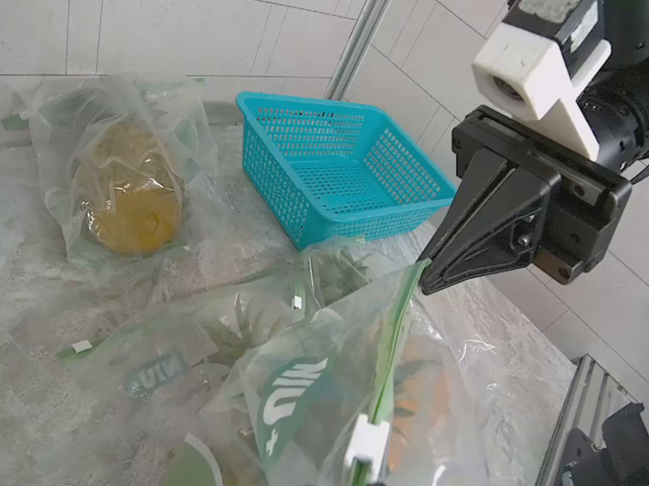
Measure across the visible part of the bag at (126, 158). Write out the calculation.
Physical size ≈ 23.1 cm
Endpoints: (109, 76), (150, 272)
Apparent size = √((150 - 109)² + (272 - 76)²) = 200 px
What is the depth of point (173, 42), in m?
0.60
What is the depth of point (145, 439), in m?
0.37
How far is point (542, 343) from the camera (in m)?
0.77
